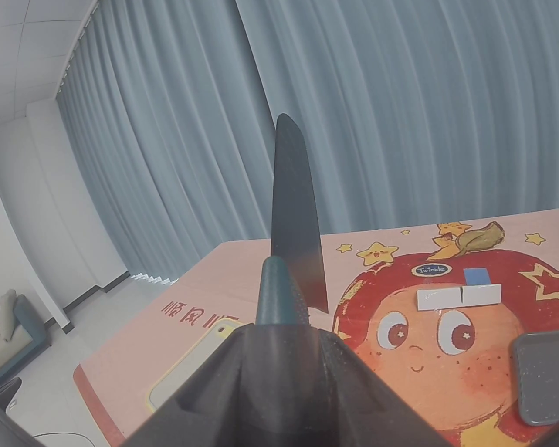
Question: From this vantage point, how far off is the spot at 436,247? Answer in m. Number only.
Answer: 0.37

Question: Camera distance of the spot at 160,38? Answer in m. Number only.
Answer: 1.06

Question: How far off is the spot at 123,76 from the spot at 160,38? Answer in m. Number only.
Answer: 0.52

